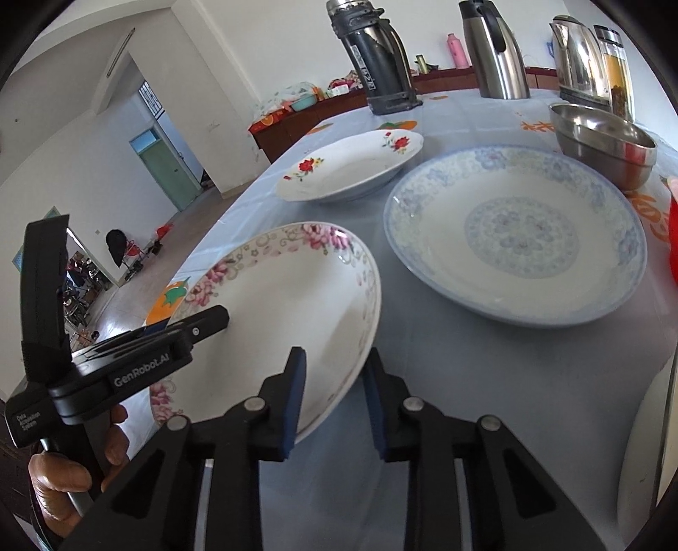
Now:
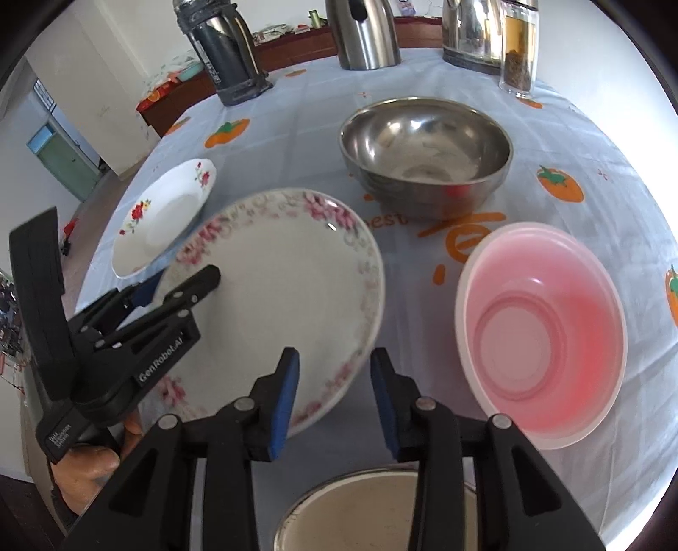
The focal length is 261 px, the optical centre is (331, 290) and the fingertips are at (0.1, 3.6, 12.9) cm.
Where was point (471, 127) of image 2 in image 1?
[625, 129]
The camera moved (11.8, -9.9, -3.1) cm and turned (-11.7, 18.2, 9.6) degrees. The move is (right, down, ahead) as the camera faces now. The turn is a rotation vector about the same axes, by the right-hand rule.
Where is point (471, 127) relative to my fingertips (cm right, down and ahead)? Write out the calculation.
Same point in image 1: (625, 129)
Lens distortion: too large to triangulate
Depth ≈ 15.7 cm
Right of the camera ≈ 11.3 cm
Down from the camera ≈ -13.1 cm
From the fingertips = (right, down, depth) - fingertips = (11.3, -13.1, 15.7) - (0.1, 3.6, 12.9) = (11.2, -16.7, 2.8) cm
If I closed now, would that point be between the fingertips? no
